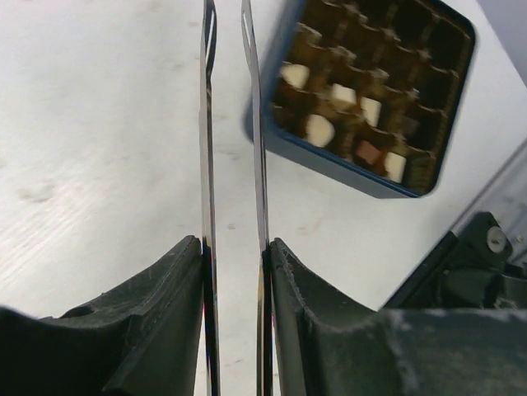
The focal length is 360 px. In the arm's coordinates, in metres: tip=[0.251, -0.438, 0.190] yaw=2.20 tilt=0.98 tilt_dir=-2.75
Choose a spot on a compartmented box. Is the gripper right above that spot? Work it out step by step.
Compartmented box: at (363, 72)
Where the gripper would land: (177, 231)
Error right in the image ~ 0.158 m
Error up in the image ~ 0.144 m
Image right, in the arm's axes = (cos(yaw), sin(yaw)) = (cos(2.20), sin(2.20)) = (-0.589, 0.808)
Image up, in the arm's axes = (-sin(yaw), cos(yaw)) = (-0.808, -0.589)
Move = error right * image right + error up * image up = 0.158 * (-0.589, 0.808) + 0.144 * (-0.808, -0.589) = (-0.209, 0.043) m
Goal = tip + move = (0.251, -0.438) + (-0.209, 0.043) = (0.042, -0.395) m
Distance to move = sqrt((-0.209)**2 + 0.043**2) = 0.213 m
Lined up (within 0.02 m)? 0.213 >= 0.02, so no
